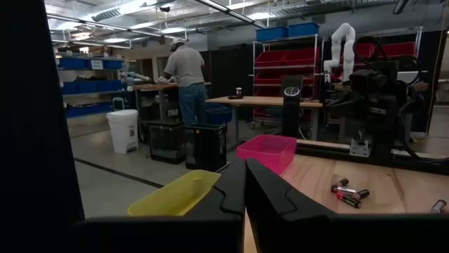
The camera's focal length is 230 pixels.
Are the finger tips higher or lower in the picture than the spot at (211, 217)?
higher
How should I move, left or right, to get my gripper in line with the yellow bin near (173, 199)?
left
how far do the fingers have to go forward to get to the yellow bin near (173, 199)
0.259m
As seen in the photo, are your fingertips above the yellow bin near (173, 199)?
yes
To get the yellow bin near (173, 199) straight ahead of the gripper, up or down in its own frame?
down
